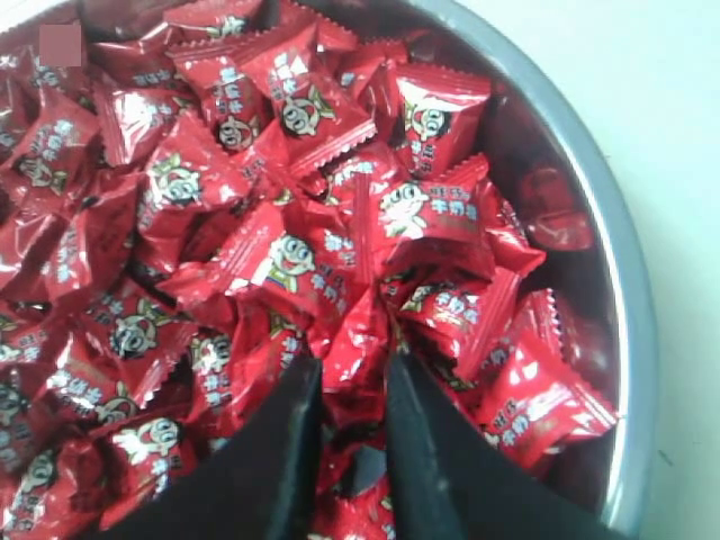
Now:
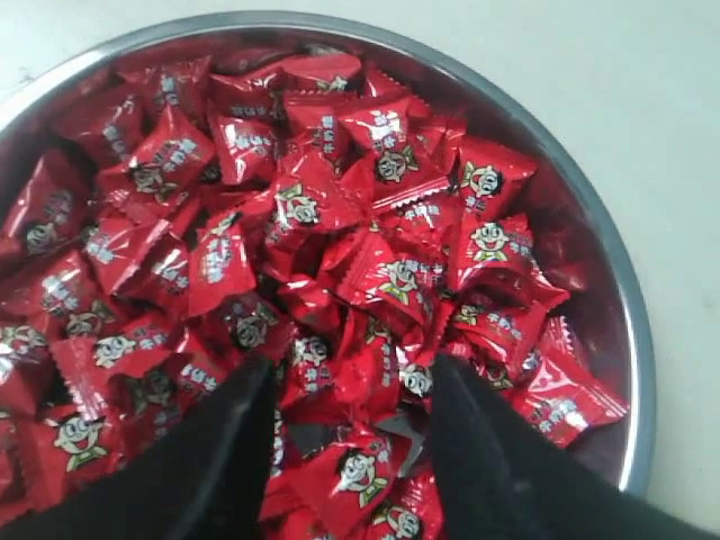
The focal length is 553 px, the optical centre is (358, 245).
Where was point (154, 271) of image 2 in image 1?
[42, 271]
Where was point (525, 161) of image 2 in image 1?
[477, 83]
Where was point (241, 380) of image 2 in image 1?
on the gripper
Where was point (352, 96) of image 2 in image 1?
[250, 37]
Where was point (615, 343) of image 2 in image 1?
[601, 323]
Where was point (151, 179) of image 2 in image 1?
[39, 170]
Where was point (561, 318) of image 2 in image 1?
[548, 290]
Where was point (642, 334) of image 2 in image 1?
[639, 309]
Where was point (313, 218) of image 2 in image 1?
[193, 194]
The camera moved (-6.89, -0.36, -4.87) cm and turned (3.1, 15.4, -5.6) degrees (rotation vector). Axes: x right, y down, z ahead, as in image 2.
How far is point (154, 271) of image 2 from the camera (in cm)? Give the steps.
Match in image 1: (42, 271)
Lens distortion: small
Corrected for the turn = (42, 271) rotated by (-3.1, -15.4, 5.6) degrees = (-202, 264)
Disparity in x = -202 - 154 = -356 px
Pixels from centre = -202 - 358 = -560 px
Depth = (focal length * move right - pixels from centre * move ahead) / disparity = (553 * (-6.89) - (-560) * (-4.87)) / (-356) = (-3810.17 - 2727.2) / (-356) = -6537.37 / (-356) = 18.4 cm
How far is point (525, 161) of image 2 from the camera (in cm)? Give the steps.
Match in image 1: (477, 83)
Lens distortion: small
Corrected for the turn = (477, 83) rotated by (-3.1, -15.4, 5.6) degrees = (339, 123)
Disparity in x = 339 - 525 = -186 px
Pixels from centre = 339 - 358 = -19 px
Depth = (focal length * move right - pixels from centre * move ahead) / disparity = (553 * (-6.89) - (-19) * (-4.87)) / (-186) = (-3810.17 - 92.53) / (-186) = -3902.7 / (-186) = 21.0 cm
